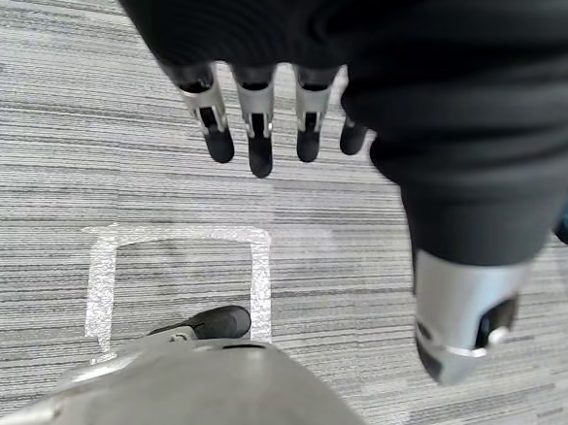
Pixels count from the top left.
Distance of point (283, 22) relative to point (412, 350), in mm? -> It's about 711 mm.
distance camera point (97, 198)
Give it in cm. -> Looks like 54.3 cm.
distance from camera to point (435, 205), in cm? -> I'd estimate 5.8 cm.
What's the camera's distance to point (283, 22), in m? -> Somewhere near 0.063 m.
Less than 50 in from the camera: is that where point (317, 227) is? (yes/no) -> Yes
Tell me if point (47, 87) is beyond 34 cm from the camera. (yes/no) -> Yes
